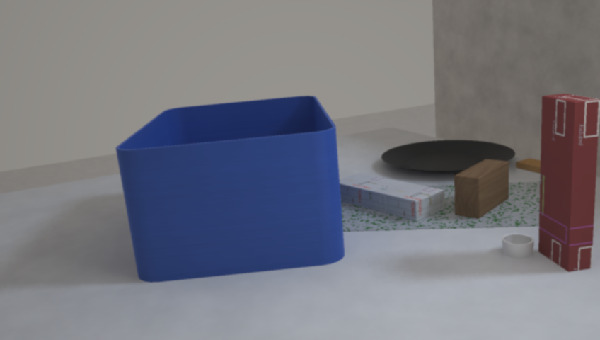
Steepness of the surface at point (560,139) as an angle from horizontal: 90°
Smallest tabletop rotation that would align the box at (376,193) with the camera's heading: 38°
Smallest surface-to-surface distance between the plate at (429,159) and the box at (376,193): 0.099m
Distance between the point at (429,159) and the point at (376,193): 0.327m
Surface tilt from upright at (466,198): 0°
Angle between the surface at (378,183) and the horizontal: 0°
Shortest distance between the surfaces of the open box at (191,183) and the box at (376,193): 0.010m
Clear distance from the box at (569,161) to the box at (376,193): 0.178m
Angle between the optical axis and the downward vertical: 76°
